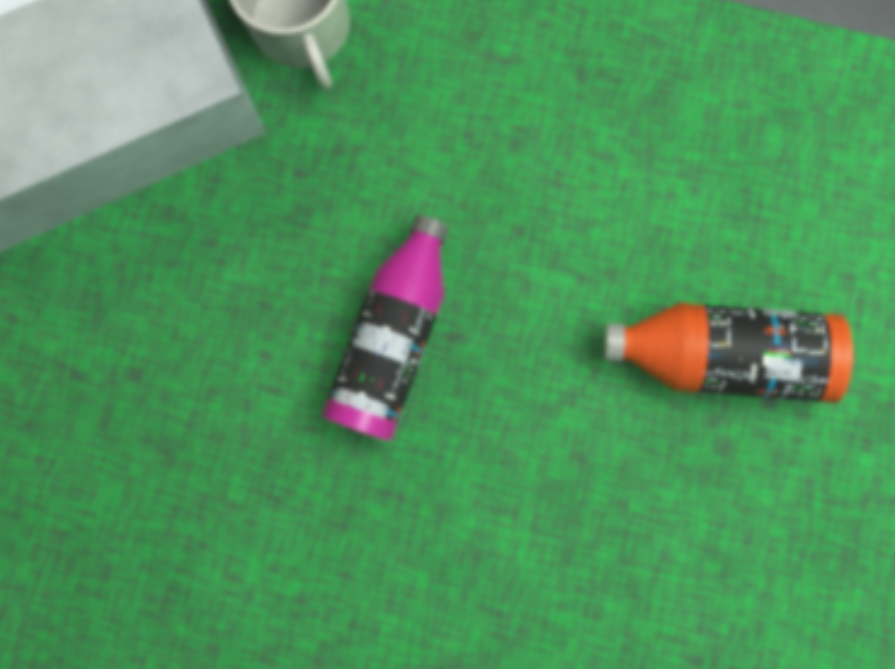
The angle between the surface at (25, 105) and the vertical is 90 deg.
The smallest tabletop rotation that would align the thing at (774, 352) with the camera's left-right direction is 5 deg.
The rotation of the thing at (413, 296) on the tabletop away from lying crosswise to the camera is 70 deg.
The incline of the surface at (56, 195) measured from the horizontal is 90 deg.
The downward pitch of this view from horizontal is 83 deg.
